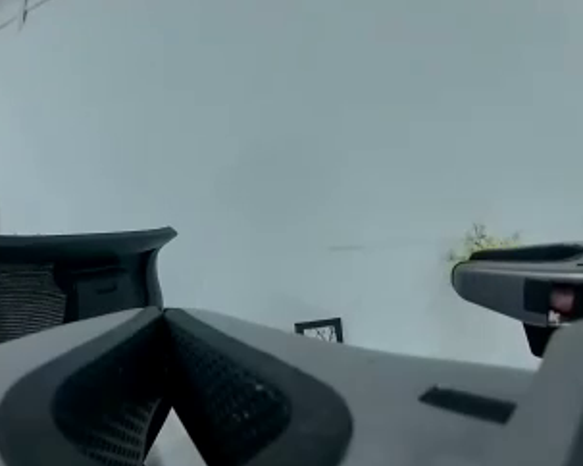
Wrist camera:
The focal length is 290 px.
The distance from the camera to the surface at (37,343) is 6.6 cm.
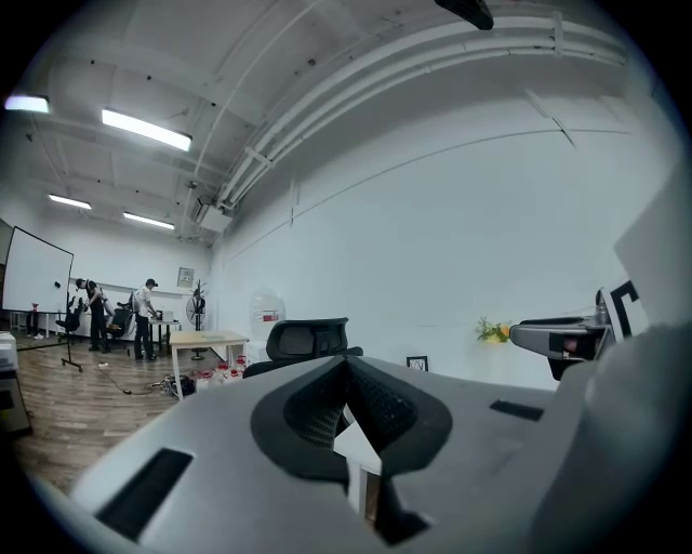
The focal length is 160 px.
The distance from the camera to the surface at (302,165) is 186.3 cm.
